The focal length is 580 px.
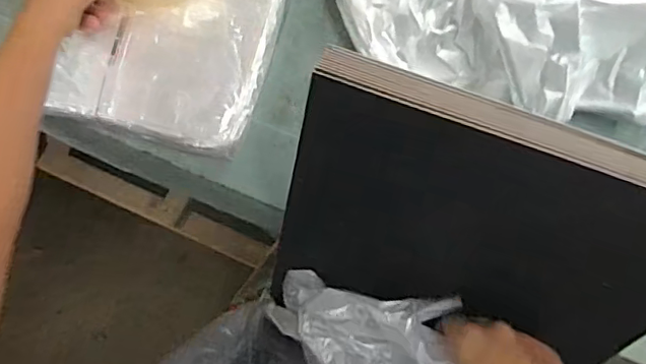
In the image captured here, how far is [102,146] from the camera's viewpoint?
525 mm

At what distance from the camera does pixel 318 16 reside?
0.547m

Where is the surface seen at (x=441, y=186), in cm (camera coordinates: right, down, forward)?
(10.2, 0.2, 51.1)

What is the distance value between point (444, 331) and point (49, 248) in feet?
3.788

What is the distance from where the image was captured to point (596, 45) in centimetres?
45.5

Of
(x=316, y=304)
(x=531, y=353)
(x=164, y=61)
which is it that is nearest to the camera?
(x=531, y=353)

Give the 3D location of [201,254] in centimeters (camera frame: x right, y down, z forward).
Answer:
(-28.6, 16.4, 136.2)

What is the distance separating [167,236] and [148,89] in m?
0.927

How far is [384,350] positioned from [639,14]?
0.325m

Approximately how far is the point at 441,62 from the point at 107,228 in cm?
108.2

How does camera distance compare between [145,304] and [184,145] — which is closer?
[184,145]

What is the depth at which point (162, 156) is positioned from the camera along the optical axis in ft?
1.638

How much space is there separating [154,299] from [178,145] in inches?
37.65

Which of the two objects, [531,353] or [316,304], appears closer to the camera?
[531,353]

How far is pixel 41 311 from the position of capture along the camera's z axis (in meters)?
1.316

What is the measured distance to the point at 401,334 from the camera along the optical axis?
0.407 metres

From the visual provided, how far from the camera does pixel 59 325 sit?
1.320 m

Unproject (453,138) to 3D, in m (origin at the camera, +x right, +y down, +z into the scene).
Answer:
(0.112, -0.039, 0.504)

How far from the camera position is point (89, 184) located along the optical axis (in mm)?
1147

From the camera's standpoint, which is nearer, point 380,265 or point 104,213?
point 380,265

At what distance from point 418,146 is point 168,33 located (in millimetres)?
250

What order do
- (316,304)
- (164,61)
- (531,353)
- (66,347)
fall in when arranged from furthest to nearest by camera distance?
(66,347), (164,61), (316,304), (531,353)

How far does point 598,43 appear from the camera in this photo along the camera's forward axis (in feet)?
1.484
